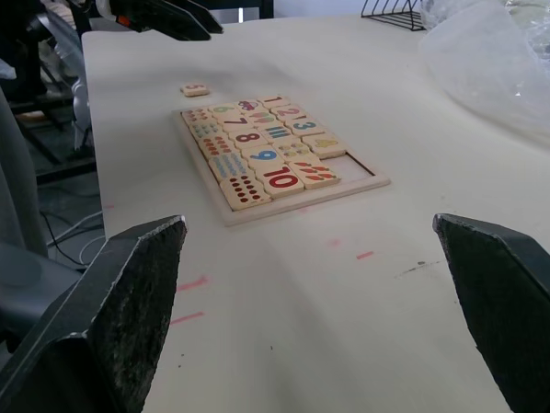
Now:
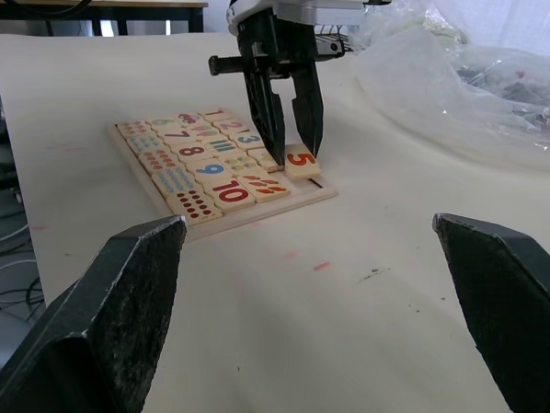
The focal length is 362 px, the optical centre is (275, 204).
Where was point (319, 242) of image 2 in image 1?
[364, 231]
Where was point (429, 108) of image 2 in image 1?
[505, 90]
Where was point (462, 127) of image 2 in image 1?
[543, 111]
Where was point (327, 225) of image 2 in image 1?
[375, 214]
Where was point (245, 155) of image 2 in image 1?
[298, 142]
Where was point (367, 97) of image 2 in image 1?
[436, 80]
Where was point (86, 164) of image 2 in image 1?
[153, 149]
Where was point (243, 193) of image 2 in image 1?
[292, 179]
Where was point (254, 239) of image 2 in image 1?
[299, 225]
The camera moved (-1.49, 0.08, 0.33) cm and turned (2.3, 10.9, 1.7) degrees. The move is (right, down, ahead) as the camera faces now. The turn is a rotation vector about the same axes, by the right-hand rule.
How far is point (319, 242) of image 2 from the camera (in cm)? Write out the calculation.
Match in image 1: (364, 231)
Lens distortion: small
Without the rotation = (364, 231) rotated by (-2.3, -10.9, -1.7) degrees = (295, 243)
Disparity in x = 295 − 319 = -24 px
Pixels from centre = 295 − 275 = 20 px
Depth = (focal length × move right − pixels from centre × move ahead) ÷ disparity = (362 × (-1.49) − 20 × 0.33) ÷ (-24) = (-539.38 − 6.6) ÷ (-24) = -545.98 ÷ (-24) = 22.7 cm
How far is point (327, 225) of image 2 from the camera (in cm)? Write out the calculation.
Match in image 1: (375, 214)
Lens distortion: small
Without the rotation = (375, 214) rotated by (-2.3, -10.9, -1.7) degrees = (304, 226)
Disparity in x = 304 − 327 = -23 px
Pixels from centre = 304 − 275 = 29 px
Depth = (focal length × move right − pixels from centre × move ahead) ÷ disparity = (362 × (-1.49) − 29 × 0.33) ÷ (-23) = (-539.38 − 9.57) ÷ (-23) = -548.95 ÷ (-23) = 23.9 cm
